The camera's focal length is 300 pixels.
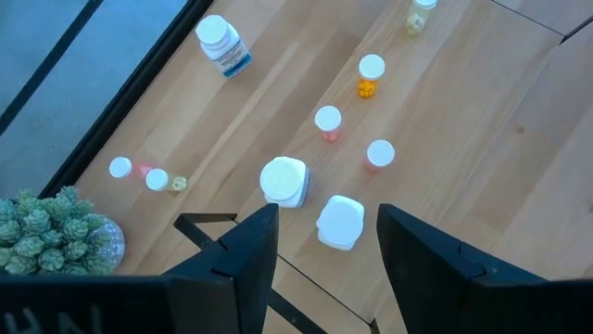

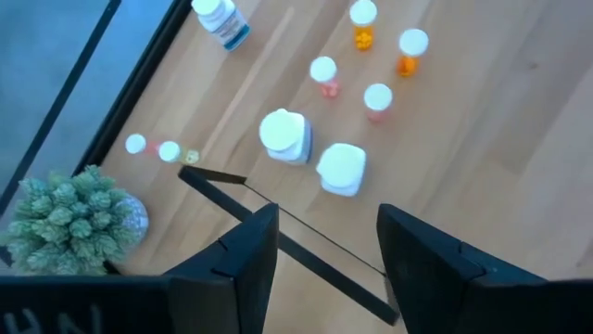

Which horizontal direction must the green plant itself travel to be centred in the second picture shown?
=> Right
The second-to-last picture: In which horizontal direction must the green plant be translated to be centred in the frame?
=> Right
